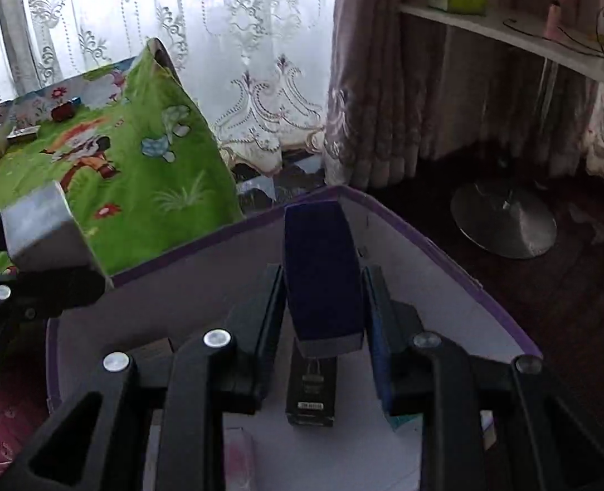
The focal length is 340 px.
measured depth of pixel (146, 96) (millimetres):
445
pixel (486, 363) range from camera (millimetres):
81
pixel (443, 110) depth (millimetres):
1087
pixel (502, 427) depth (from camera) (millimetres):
68
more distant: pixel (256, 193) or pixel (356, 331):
pixel (256, 193)
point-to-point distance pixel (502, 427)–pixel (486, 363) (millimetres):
20
